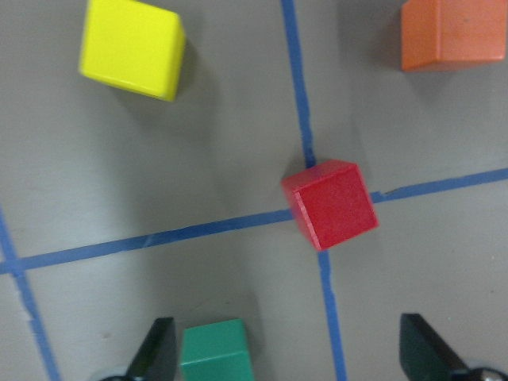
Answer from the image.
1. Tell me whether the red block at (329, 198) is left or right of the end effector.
Relative to the end effector, the red block at (329, 198) falls on the right.
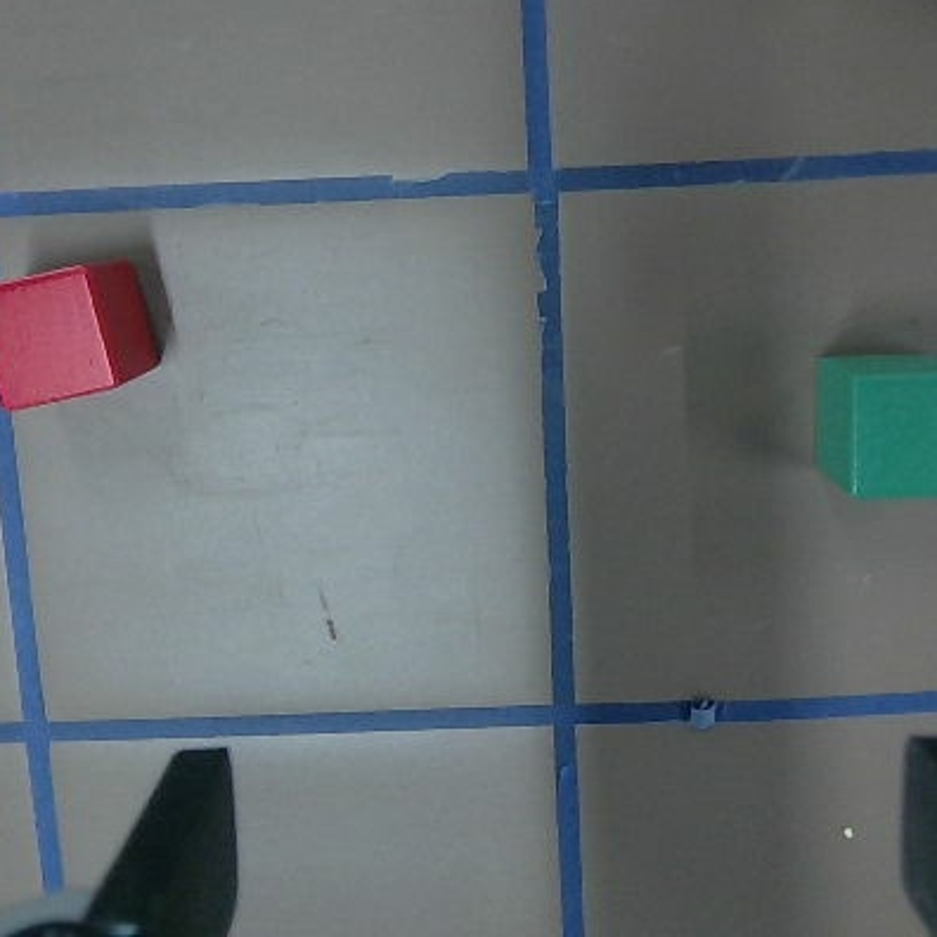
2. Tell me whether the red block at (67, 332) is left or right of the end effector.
Relative to the end effector, the red block at (67, 332) falls on the left.
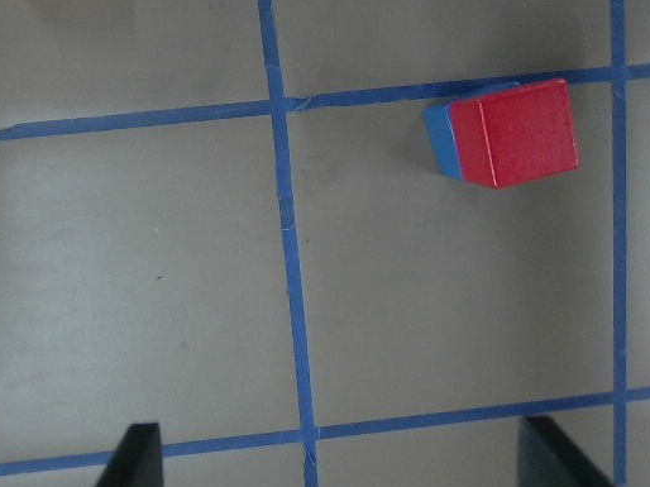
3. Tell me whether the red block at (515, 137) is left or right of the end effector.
Relative to the end effector, the red block at (515, 137) falls on the right.
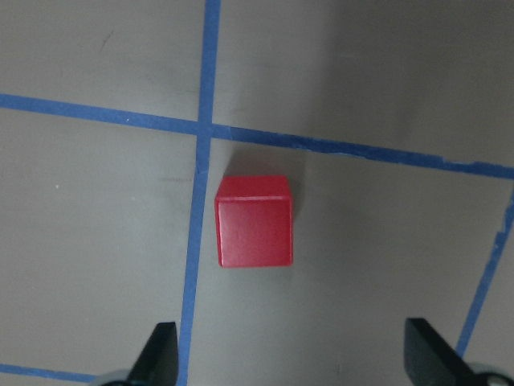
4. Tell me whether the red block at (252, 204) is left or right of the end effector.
Relative to the end effector, the red block at (252, 204) falls on the left.
